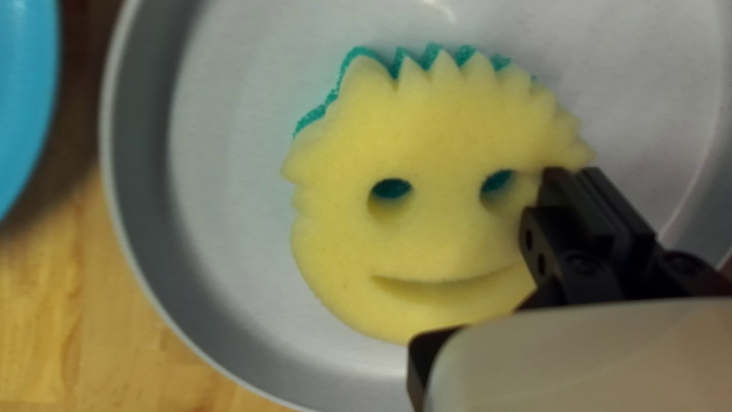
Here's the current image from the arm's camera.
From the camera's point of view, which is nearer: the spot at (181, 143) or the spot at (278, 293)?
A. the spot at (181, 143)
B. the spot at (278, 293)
A
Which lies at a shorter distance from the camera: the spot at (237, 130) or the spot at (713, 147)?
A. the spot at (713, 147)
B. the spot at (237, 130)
B
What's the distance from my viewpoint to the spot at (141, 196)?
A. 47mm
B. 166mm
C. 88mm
B
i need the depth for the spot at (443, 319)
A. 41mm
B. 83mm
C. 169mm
C
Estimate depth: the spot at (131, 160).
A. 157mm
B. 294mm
A
